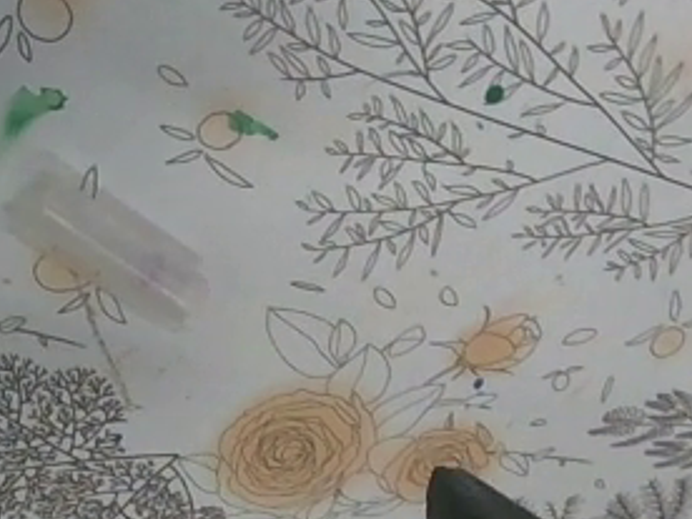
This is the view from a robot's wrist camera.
(1) What's the depth of pixel (114, 126) in this frame?
Solution: Approximately 18.3 centimeters
(2) What's the depth of pixel (357, 58) in this frame?
Solution: Approximately 19.2 centimeters
(3) What's the depth of pixel (362, 507) in this frame?
Solution: Approximately 25.9 centimeters
